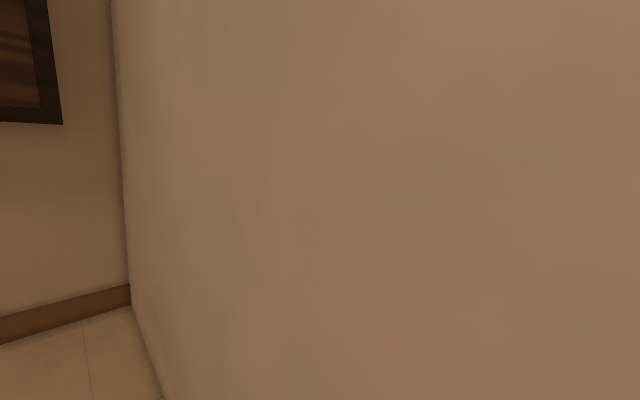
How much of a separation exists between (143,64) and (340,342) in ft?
2.14

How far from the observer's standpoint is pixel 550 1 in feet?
0.37

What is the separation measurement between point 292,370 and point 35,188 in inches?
37.38

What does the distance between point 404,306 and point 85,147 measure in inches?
40.08

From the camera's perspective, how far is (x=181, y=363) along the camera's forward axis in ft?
2.02

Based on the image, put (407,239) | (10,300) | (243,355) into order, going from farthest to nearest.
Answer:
(10,300), (243,355), (407,239)

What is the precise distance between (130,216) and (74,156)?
0.23 m

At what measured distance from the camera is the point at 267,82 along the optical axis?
0.26m

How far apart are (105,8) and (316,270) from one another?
957mm

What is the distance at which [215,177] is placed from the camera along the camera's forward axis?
372 mm

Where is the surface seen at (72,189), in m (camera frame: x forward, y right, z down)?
(0.839, -0.755, -0.032)

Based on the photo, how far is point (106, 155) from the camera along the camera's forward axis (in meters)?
0.86

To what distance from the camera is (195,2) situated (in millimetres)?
357

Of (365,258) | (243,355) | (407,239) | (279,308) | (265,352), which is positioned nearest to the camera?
(407,239)

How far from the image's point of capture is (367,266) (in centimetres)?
19.7

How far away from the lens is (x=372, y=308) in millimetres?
198

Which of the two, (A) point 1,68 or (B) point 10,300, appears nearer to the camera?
(A) point 1,68

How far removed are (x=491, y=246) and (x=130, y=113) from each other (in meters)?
0.85

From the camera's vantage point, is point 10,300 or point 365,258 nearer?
point 365,258

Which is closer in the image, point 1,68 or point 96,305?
point 1,68

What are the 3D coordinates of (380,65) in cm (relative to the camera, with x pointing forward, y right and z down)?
(17.2, 3.8, -8.4)

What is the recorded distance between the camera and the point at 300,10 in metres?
0.22

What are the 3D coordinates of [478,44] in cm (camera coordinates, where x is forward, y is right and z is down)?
(13.3, 7.6, -7.5)
